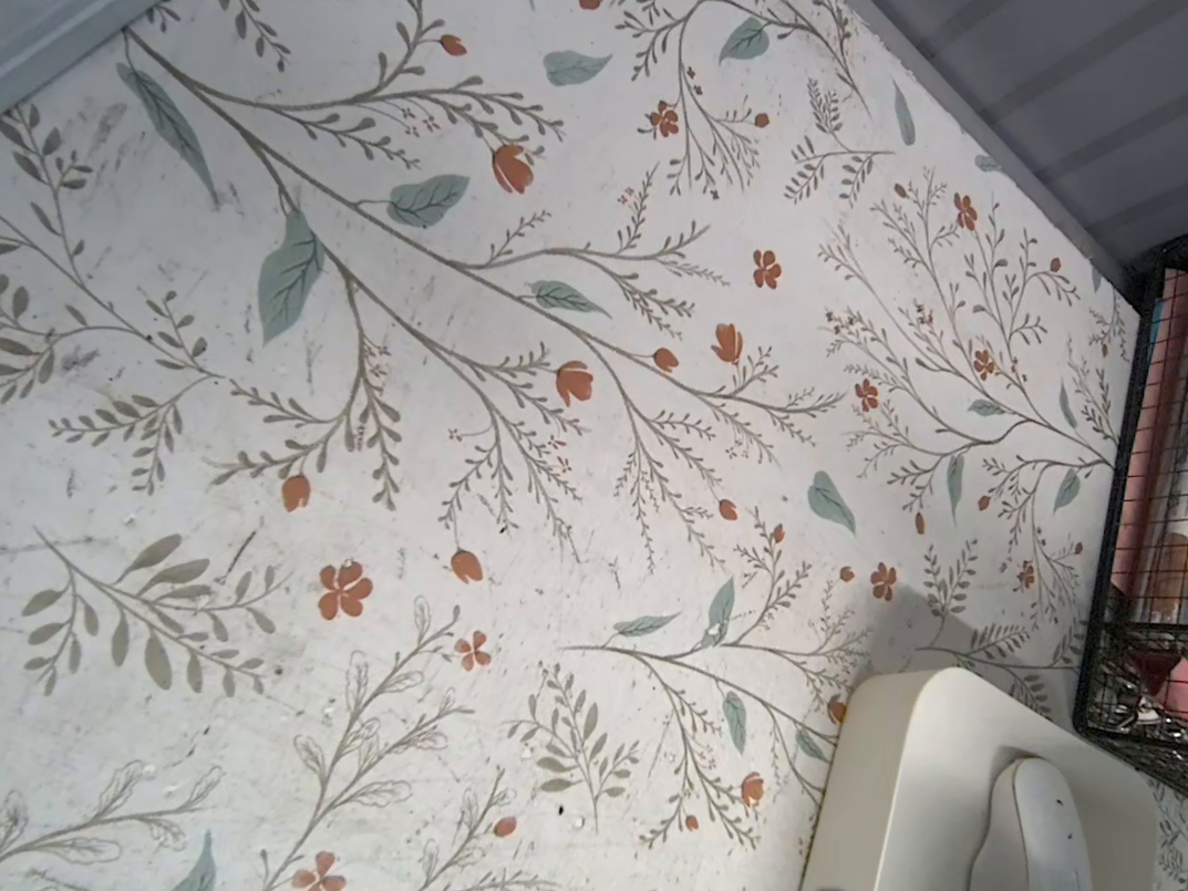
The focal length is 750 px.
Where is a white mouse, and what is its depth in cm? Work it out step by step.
Pixel: (1030, 887)
Opposite edges: (969, 887), (1090, 887)
Span in the image = 1090 - 969 = 121 px
Actual span: about 5.3 cm
Depth = focal length * actual span / span in the image = 750 * 5.3 / 121 = 32.9 cm
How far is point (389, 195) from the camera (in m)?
0.248
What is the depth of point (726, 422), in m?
0.308
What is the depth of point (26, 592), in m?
0.193
